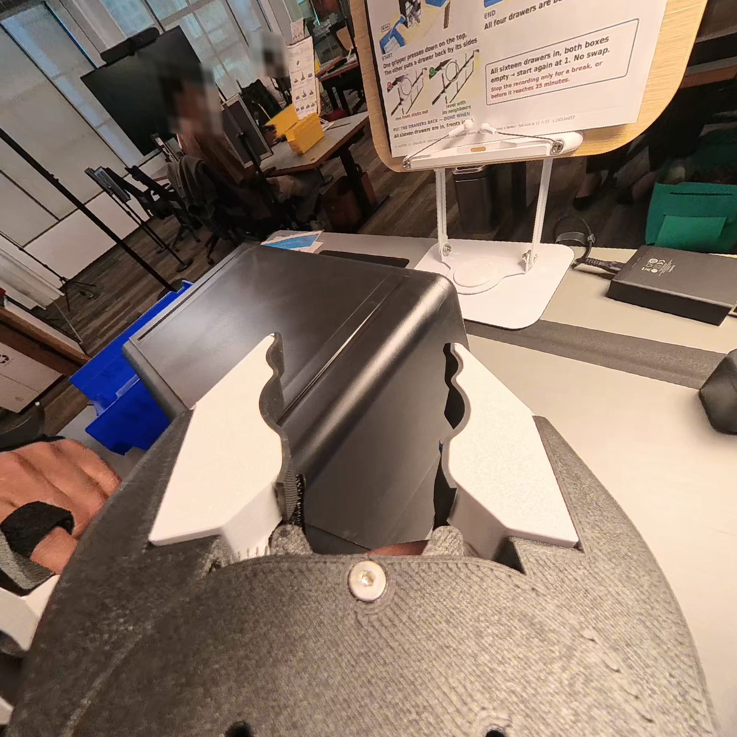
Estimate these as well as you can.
[request] Point (632, 408) is how far from the camera? No need to be exact.
[reply] 29 cm.
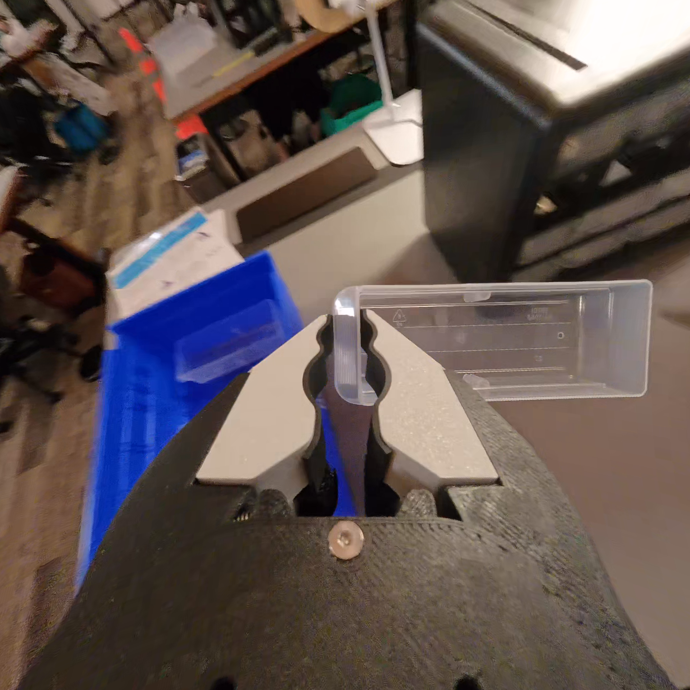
[request] The blue bin at (156, 373) is how far from the camera? No need to be exact.
[reply] 37 cm.
